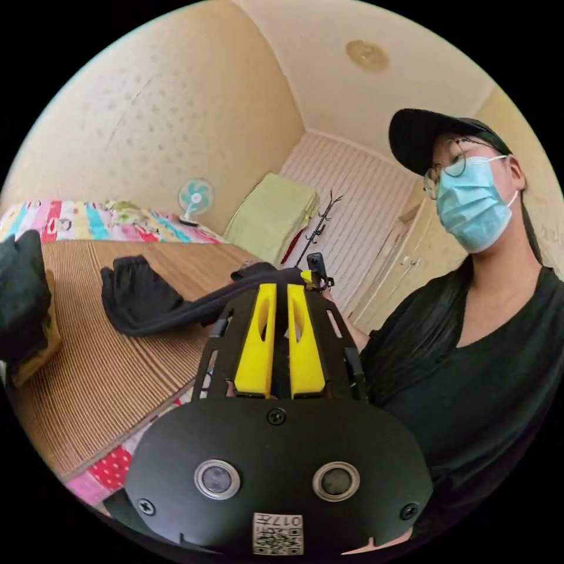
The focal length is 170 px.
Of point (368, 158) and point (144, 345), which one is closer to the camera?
point (144, 345)

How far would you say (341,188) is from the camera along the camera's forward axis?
2070mm

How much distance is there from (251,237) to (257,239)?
0.308 ft

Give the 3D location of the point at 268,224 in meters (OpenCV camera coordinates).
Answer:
(-0.211, -0.794, 2.008)

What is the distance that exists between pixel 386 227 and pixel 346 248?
0.695 m

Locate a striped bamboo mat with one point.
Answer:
[111,364]

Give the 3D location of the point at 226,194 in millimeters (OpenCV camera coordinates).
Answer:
(-692, -1089, 1708)

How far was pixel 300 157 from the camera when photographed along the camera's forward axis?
2.058 m

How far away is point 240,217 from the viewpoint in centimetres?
203.8

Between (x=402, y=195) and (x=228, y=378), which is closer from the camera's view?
(x=228, y=378)

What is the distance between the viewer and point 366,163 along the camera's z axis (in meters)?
1.916

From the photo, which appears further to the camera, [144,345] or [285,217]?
[285,217]

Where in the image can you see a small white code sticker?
(278, 533)

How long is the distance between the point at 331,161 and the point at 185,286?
2562 mm

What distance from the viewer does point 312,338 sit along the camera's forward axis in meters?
0.081

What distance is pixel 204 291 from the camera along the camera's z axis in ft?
2.135

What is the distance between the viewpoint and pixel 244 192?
1.924 m

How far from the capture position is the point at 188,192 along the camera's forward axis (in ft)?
3.757

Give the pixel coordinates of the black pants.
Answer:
[147,299]

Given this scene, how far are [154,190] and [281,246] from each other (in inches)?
60.60
